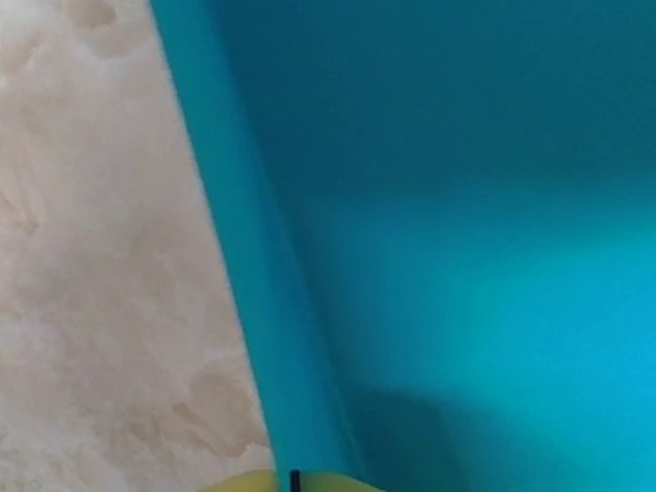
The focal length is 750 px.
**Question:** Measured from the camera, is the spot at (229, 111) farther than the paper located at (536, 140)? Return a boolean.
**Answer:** True

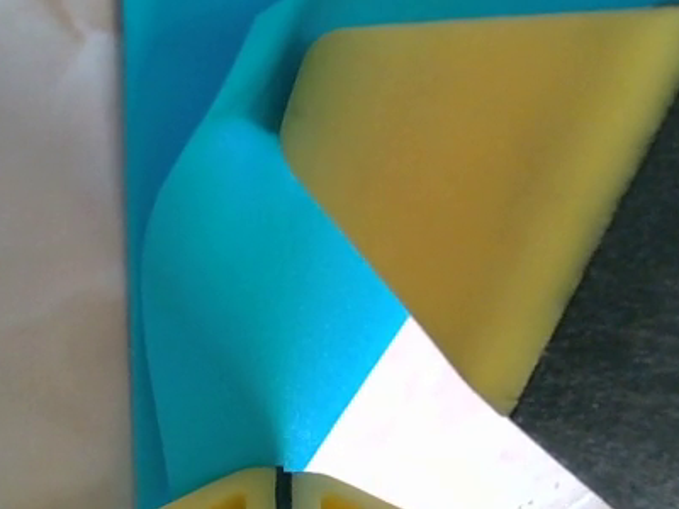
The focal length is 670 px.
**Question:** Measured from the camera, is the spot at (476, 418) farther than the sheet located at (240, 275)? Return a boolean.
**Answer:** True

